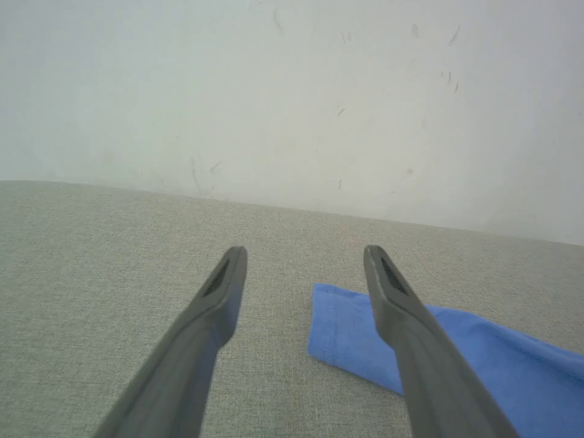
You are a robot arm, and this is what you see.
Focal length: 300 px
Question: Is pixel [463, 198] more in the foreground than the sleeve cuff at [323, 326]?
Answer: no

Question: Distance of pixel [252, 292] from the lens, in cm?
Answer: 25.9 centimetres

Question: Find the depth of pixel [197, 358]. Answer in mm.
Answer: 68 millimetres

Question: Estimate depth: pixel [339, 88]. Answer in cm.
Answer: 46.9 centimetres

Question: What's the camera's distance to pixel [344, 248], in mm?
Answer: 330 millimetres

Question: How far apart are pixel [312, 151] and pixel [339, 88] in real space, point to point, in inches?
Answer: 4.5 inches

